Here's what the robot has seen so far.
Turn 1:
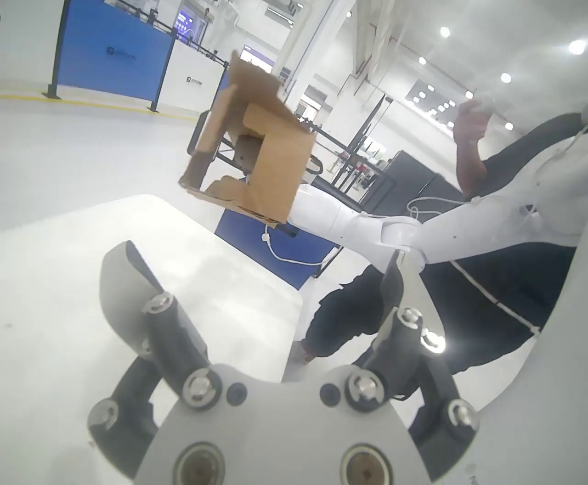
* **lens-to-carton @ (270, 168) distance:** 171 millimetres.
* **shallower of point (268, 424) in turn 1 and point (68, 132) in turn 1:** Point (268, 424) in turn 1.
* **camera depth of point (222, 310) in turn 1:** 495 millimetres.
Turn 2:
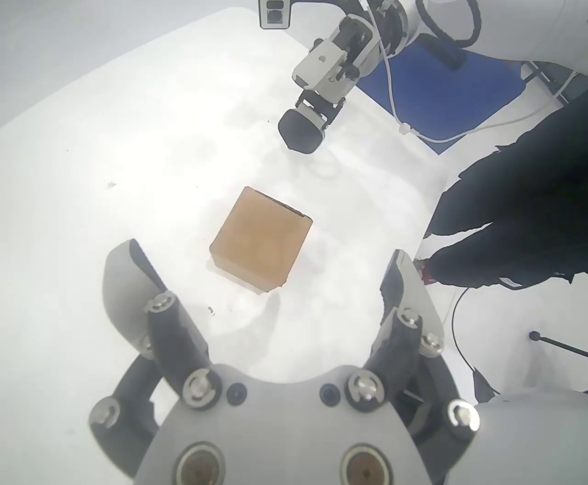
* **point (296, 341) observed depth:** 278 millimetres.
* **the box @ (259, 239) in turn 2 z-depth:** 223 millimetres.
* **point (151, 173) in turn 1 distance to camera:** 2092 millimetres.
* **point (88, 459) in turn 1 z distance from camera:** 225 millimetres.
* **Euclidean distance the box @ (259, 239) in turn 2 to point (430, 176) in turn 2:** 406 millimetres.
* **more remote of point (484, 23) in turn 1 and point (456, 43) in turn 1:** Point (456, 43) in turn 1.
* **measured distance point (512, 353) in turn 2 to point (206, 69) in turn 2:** 1997 millimetres.
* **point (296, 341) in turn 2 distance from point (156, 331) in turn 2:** 238 millimetres.
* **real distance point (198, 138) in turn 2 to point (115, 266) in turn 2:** 303 millimetres.
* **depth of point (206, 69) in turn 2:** 370 millimetres.
